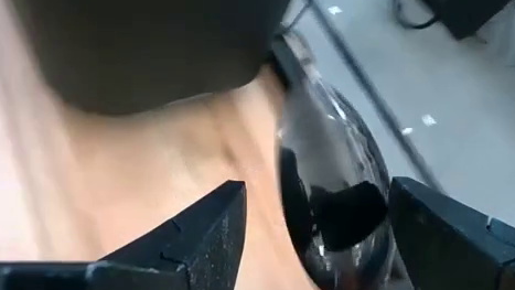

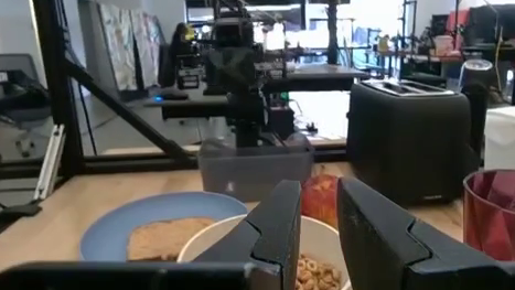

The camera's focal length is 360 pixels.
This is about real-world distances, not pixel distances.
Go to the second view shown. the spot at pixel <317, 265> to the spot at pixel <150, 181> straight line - 476 mm.
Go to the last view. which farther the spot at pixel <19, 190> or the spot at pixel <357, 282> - The spot at pixel <19, 190>.
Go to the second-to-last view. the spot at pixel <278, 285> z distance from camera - 227 mm.
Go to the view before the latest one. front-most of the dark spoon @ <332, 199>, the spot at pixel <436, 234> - The spot at pixel <436, 234>.
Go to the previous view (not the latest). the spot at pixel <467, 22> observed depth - 1893 mm.
